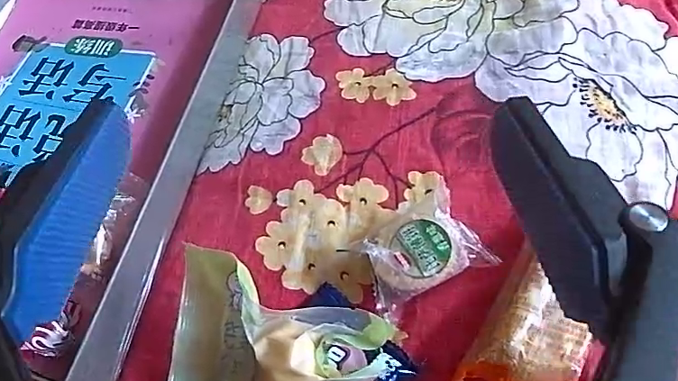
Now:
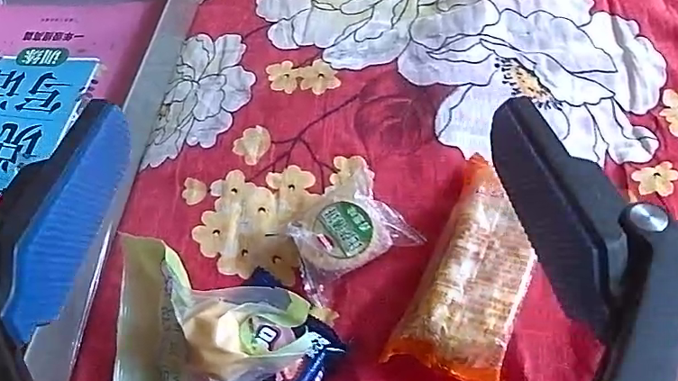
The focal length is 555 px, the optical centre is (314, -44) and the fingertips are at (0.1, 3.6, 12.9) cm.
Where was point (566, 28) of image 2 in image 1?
[642, 51]
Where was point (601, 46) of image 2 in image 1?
[675, 71]
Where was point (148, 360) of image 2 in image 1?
[206, 376]
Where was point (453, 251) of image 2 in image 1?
[532, 274]
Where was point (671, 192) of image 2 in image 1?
out of view
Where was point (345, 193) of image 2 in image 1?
[424, 210]
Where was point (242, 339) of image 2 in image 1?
[317, 361]
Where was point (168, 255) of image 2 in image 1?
[238, 268]
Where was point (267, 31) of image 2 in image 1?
[336, 36]
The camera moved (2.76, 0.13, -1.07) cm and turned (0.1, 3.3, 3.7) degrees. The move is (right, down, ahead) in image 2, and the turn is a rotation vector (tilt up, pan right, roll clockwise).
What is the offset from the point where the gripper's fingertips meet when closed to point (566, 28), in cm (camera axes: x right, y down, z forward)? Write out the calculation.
Match in image 1: (642, 51)
Lens distortion: too large to triangulate
Depth by eye: about 28.5 cm
Right of the camera: about 14.1 cm
Down from the camera: about 4.0 cm
From the fingertips = (right, down, depth) - fingertips = (14.1, 4.0, 28.5) - (0.1, 3.6, 12.9) = (14.0, 0.4, 15.6) cm
Is that point where the fingertips would close? no
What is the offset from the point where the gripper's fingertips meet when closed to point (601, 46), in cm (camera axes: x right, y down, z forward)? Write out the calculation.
Match in image 1: (675, 71)
Lens distortion: too large to triangulate
Depth by eye: about 27.4 cm
Right of the camera: about 15.9 cm
Down from the camera: about 5.0 cm
From the fingertips = (right, down, depth) - fingertips = (15.9, 5.0, 27.4) - (0.1, 3.6, 12.9) = (15.8, 1.4, 14.5) cm
Is that point where the fingertips would close? no
